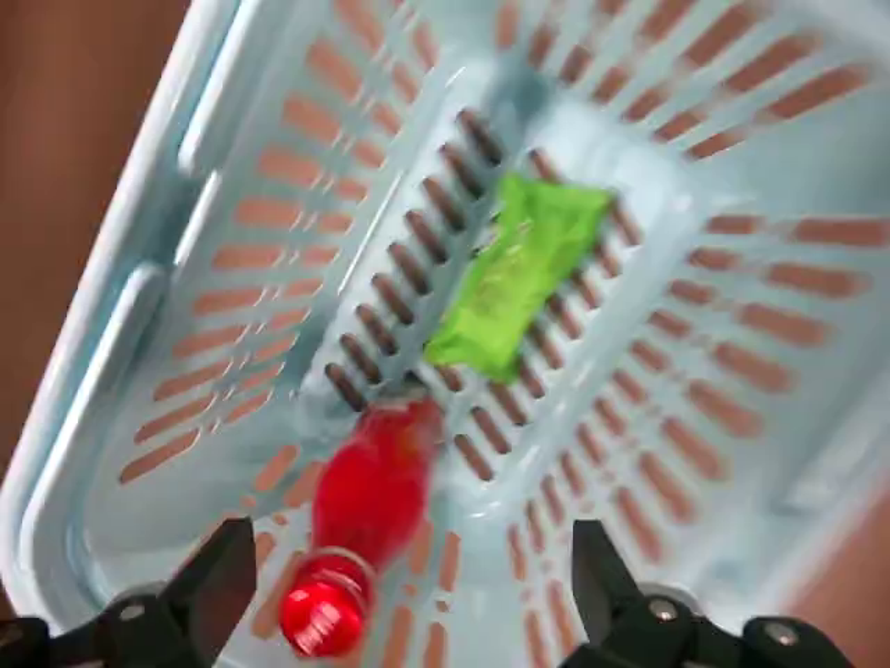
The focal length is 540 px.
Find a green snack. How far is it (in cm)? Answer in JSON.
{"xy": [518, 272], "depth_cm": 29.1}
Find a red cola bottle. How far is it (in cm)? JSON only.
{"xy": [363, 490], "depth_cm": 21.3}
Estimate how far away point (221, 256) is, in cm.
19.3
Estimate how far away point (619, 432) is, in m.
0.273
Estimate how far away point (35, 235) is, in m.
0.349
